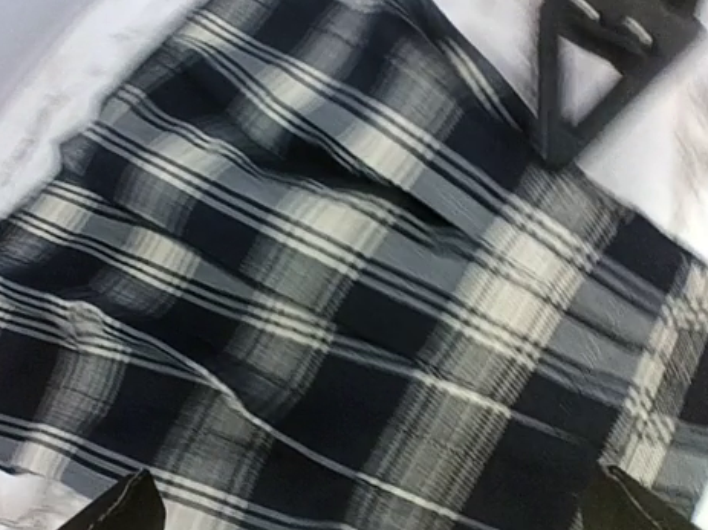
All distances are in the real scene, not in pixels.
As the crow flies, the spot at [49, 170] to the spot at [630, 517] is 39.6 cm.
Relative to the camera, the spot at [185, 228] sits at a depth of 24.1 cm.
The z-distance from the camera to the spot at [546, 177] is 22.4 cm.
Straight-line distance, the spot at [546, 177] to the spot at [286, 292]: 12.9 cm.
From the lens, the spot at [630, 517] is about 7.3 cm away.
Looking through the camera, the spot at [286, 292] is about 22.7 cm away.
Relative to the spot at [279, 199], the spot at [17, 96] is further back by 14.6 cm.
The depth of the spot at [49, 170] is 33.5 cm.
